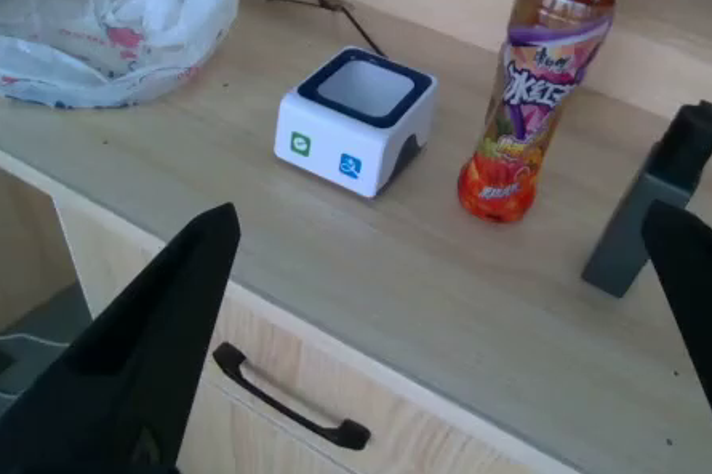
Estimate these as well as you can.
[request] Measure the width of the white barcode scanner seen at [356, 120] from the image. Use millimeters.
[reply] 123 mm
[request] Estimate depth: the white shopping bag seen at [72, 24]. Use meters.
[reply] 0.550 m
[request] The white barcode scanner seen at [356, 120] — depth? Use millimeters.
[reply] 399 mm
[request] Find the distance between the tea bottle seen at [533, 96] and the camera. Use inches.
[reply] 14.0 in
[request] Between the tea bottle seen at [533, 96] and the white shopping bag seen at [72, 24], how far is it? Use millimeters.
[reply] 500 mm
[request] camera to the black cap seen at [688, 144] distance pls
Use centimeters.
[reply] 32.3 cm
